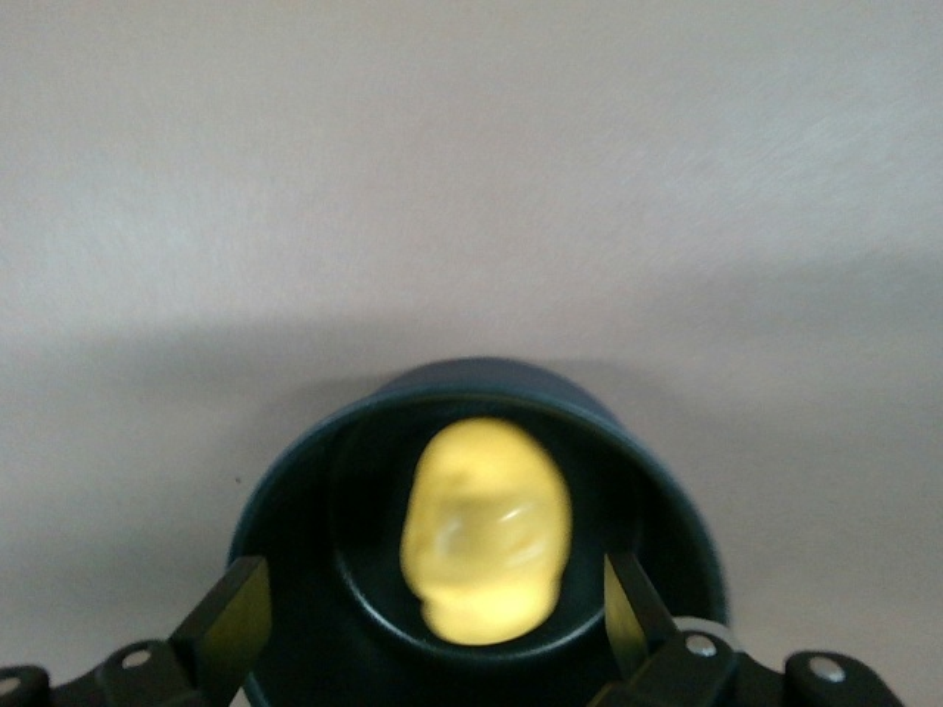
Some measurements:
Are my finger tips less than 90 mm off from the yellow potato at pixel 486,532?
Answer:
Yes.
